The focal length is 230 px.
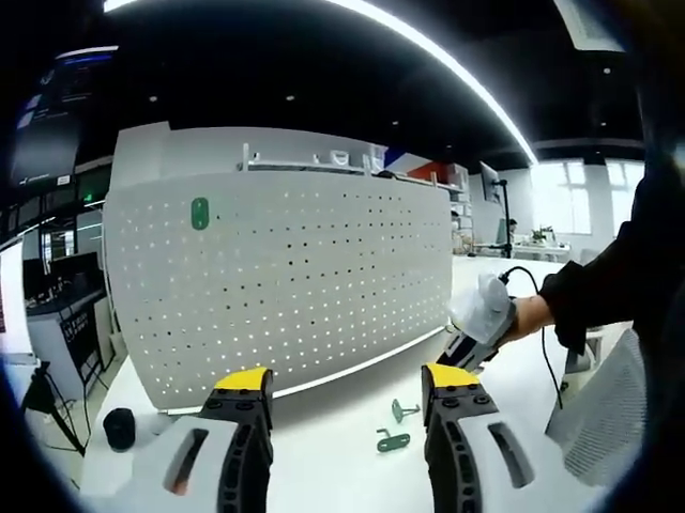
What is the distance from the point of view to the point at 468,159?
434.7 centimetres

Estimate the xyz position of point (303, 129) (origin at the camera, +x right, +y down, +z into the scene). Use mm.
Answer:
(-598, -1948, 2878)

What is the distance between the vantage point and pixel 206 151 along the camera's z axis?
2.21 m

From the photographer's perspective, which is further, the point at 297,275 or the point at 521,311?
the point at 297,275

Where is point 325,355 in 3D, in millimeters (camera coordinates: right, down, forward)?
(-33, 166, 382)

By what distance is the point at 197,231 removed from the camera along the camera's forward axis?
0.858ft

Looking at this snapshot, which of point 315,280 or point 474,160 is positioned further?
point 474,160

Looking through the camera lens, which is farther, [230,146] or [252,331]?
[230,146]

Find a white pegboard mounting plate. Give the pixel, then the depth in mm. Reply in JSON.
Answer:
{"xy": [289, 289], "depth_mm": 339}

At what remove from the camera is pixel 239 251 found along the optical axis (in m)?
0.30

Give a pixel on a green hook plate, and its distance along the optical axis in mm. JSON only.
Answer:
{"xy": [199, 215], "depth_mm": 261}

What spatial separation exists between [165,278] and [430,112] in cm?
363.8

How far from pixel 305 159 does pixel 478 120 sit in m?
2.92

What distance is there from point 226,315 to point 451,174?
5.46 meters

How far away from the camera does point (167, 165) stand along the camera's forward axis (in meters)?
1.95

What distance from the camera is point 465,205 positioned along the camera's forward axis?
4.28m

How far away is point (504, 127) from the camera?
9.104 ft

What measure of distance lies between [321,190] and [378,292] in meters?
0.21

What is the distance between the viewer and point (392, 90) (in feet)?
7.12
